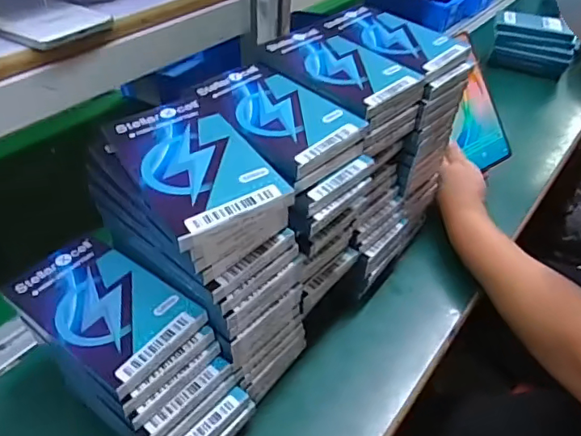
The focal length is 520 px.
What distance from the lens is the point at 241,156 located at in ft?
1.11

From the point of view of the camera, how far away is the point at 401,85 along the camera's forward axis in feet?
1.40

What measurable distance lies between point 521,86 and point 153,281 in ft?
2.96

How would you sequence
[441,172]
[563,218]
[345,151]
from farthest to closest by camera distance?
[563,218]
[441,172]
[345,151]

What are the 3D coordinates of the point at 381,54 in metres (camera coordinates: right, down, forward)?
(0.082, -0.146, 0.469)

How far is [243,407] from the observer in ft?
1.24

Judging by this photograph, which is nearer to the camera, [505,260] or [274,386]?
[274,386]

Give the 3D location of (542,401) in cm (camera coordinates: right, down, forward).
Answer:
(30.4, 22.1, 61.4)

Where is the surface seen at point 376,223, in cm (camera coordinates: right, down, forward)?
(8.3, 0.6, 49.7)

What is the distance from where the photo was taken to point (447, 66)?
46.8cm

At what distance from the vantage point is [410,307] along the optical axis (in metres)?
0.52

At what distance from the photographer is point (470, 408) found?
0.67m

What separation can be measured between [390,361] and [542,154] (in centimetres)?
80.1

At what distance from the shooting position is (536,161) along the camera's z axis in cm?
110.4

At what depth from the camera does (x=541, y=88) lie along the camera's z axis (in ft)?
3.26

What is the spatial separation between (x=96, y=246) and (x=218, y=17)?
284mm

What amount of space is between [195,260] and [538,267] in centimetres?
33.3

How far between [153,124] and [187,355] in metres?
0.16

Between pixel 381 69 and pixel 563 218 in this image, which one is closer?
pixel 381 69

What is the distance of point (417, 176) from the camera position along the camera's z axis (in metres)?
0.53

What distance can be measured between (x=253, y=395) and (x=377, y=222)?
0.20 m

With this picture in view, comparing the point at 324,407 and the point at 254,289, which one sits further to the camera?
the point at 324,407

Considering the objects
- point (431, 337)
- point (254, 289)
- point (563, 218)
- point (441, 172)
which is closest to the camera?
point (254, 289)
